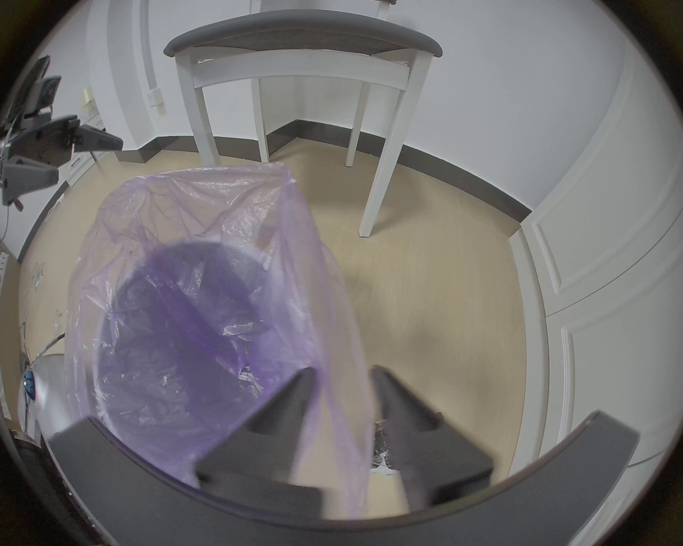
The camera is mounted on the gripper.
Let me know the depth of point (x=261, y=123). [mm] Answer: 487 mm.
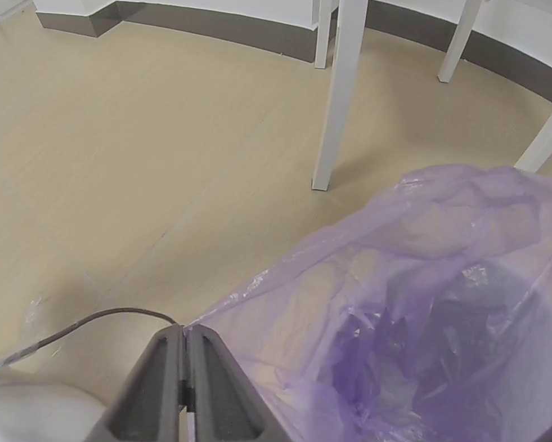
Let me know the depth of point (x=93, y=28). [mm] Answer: 782 mm.
